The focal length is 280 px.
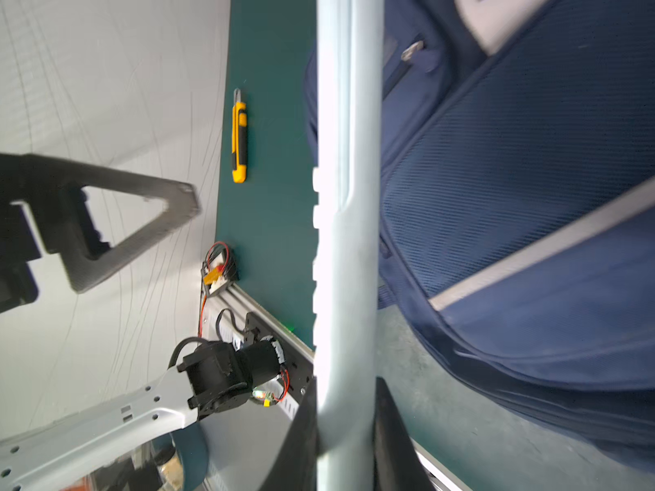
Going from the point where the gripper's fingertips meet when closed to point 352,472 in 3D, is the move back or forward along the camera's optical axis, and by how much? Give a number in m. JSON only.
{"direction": "back", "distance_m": 0.026}

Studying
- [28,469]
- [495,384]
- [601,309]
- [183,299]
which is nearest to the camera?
[601,309]

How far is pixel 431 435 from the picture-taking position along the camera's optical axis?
0.307m

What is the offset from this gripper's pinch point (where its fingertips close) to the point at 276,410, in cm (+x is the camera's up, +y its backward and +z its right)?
(-23.2, -42.2, -9.5)

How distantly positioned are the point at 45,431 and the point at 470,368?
41.8 cm

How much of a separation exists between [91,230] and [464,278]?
221 mm

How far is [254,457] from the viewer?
0.588m

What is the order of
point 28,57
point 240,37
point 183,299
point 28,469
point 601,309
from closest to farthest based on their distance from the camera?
point 601,309, point 28,469, point 28,57, point 240,37, point 183,299

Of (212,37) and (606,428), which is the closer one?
(606,428)

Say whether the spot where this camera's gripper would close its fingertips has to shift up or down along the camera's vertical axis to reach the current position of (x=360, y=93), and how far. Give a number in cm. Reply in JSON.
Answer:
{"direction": "up", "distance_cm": 8.1}

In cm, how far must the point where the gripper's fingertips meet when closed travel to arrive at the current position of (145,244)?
12.0

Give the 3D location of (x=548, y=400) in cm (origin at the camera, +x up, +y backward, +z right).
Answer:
(-9.2, -16.8, 14.0)

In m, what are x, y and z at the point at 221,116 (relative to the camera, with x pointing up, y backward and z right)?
(0.271, -0.626, -0.234)

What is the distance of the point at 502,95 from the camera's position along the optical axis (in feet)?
0.521

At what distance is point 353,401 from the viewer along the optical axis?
69 millimetres

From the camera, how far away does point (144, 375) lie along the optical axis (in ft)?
2.276

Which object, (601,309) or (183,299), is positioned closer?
(601,309)

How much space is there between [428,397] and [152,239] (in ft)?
0.998

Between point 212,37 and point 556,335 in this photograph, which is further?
point 212,37

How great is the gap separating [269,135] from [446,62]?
348 mm

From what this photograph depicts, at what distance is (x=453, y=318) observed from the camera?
7.62 inches

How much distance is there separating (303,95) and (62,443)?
475 millimetres

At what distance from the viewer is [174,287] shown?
67.5cm

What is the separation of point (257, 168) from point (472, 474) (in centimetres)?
50.6

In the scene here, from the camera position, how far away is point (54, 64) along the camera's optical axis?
443 mm

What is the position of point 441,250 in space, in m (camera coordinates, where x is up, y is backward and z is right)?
(-0.003, -0.196, 0.083)

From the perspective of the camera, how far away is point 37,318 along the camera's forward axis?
0.529 metres
